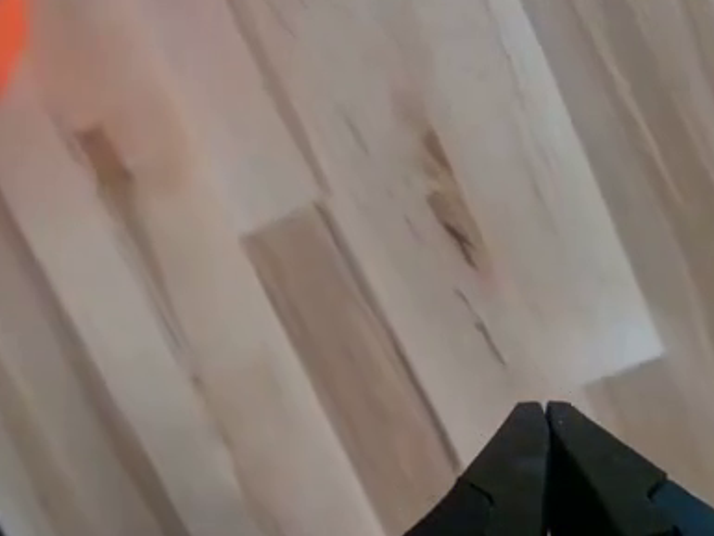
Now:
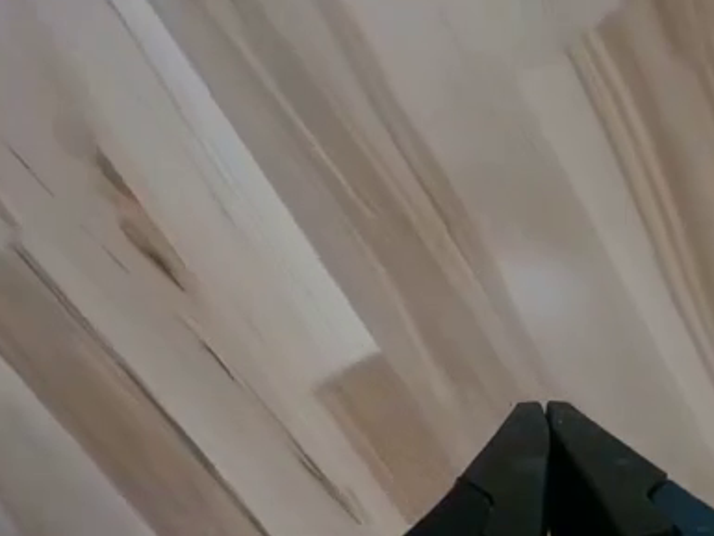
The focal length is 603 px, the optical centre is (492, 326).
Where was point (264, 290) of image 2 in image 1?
[557, 275]
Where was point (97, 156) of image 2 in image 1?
[423, 126]
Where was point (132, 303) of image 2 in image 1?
[418, 273]
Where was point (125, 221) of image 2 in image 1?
[433, 192]
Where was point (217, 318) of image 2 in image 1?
[501, 298]
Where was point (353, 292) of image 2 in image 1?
[649, 288]
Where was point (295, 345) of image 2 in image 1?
[575, 336]
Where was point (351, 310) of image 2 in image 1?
[642, 307]
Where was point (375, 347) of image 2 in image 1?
[659, 351]
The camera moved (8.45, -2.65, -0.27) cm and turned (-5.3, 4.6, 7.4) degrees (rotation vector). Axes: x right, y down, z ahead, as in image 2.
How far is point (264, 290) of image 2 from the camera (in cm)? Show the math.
Match in image 1: (557, 275)
Lens distortion: small
Corrected for the turn = (557, 275) rotated by (5.3, -4.6, -7.4) degrees = (498, 214)
Disparity in x = 498 - 264 = 234 px
Pixels from centre = 498 - 492 = 6 px
Depth = (focal length * move right - pixels from centre * move ahead) / disparity = (603 * 8.45 - 6 * (-0.27)) / 234 = (5095.35 - (-1.62)) / 234 = 5096.97 / 234 = 21.8 cm
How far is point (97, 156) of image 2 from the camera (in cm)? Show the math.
Match in image 1: (423, 126)
Lens distortion: small
Corrected for the turn = (423, 126) rotated by (5.3, -4.6, -7.4) degrees = (340, 73)
Disparity in x = 340 - 97 = 243 px
Pixels from centre = 340 - 492 = -152 px
Depth = (focal length * move right - pixels from centre * move ahead) / disparity = (603 * 8.45 - (-152) * (-0.27)) / 243 = (5095.35 - 41.04) / 243 = 5054.31 / 243 = 20.8 cm
